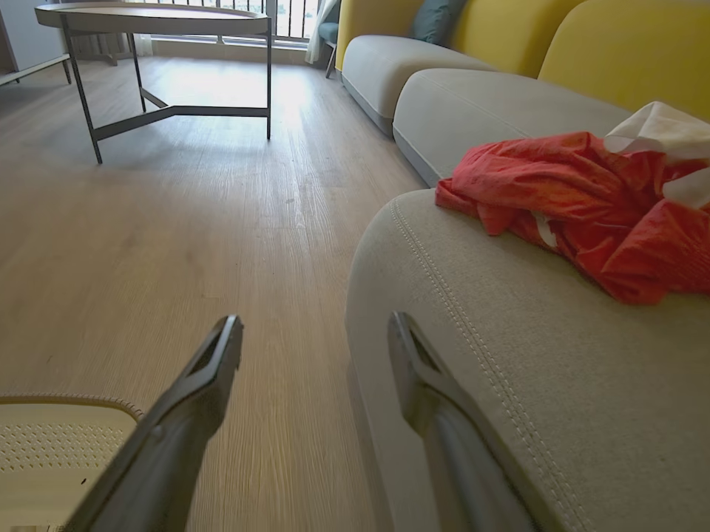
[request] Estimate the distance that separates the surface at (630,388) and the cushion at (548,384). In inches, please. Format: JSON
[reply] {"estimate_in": 1.8}
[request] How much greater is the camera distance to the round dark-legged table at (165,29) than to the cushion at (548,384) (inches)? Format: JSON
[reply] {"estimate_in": 30.3}
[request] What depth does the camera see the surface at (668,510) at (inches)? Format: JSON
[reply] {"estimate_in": 7.5}
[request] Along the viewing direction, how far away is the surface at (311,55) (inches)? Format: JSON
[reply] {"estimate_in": 125.7}
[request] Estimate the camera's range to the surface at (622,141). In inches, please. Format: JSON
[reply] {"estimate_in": 12.1}
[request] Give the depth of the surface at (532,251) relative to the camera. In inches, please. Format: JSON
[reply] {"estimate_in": 14.4}
